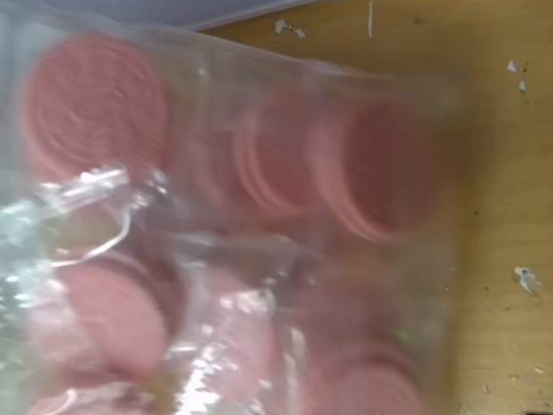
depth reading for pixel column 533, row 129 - 0.182 m.
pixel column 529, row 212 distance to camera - 0.183 m.
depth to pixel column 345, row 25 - 0.214 m.
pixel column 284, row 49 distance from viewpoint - 0.228 m.
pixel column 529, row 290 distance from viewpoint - 0.183 m.
